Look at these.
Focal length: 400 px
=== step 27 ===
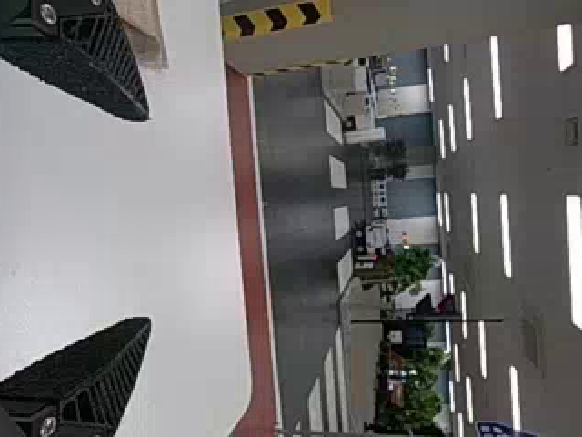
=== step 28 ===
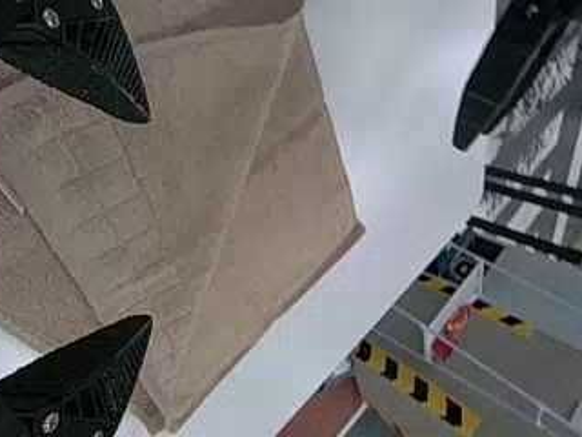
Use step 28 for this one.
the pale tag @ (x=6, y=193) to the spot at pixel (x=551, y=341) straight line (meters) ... 2.47
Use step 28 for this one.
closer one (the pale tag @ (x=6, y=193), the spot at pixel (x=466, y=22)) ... pale tag @ (x=6, y=193)
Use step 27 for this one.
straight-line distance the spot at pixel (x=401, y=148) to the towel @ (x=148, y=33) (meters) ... 10.05
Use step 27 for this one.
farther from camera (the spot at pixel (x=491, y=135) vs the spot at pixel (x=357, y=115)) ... spot at pixel (x=357, y=115)
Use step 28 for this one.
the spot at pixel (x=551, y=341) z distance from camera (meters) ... 2.04
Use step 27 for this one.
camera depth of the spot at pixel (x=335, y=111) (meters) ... 8.10
